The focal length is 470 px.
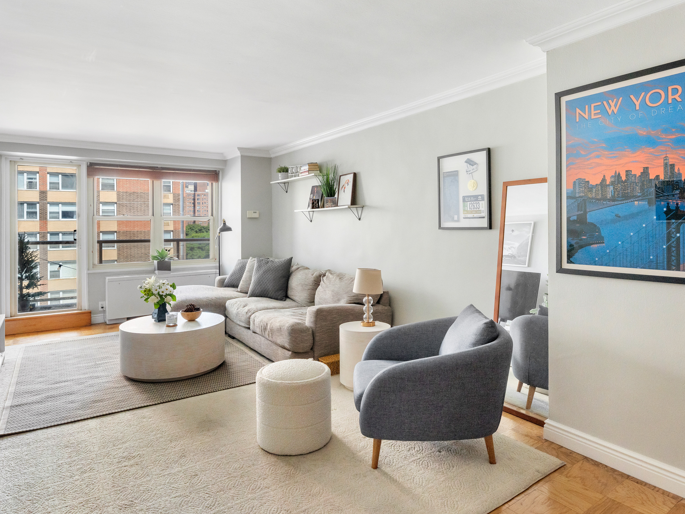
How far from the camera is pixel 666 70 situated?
2182mm

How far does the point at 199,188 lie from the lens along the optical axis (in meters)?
7.00

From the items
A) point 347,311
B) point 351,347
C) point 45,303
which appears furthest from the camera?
point 45,303

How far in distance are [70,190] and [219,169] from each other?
1.94 meters

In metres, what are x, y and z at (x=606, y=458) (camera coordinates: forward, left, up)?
(2.48, -1.41, -1.08)

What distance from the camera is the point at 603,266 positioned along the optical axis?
2.44 metres

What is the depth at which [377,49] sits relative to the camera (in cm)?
289

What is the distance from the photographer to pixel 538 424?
295cm

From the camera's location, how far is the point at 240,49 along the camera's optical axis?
2.87 metres

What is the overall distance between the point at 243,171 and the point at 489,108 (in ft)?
12.2

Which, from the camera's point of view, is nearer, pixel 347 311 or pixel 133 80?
pixel 133 80

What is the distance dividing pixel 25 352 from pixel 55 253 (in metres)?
1.74

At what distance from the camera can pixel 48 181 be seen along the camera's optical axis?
19.7ft

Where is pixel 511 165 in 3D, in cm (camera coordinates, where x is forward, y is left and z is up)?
(339, -122, 66)

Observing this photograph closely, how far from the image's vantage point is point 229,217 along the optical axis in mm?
6814

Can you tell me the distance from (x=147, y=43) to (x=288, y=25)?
0.88 metres

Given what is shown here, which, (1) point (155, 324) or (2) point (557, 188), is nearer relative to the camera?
(2) point (557, 188)

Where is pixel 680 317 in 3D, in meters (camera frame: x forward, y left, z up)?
(2.19, -1.59, -0.28)

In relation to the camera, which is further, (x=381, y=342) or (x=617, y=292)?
(x=381, y=342)

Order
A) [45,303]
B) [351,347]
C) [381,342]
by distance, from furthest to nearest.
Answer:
[45,303] → [351,347] → [381,342]

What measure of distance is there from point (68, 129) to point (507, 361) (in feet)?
16.5

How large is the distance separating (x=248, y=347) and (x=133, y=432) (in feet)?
6.23

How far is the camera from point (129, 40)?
271 cm
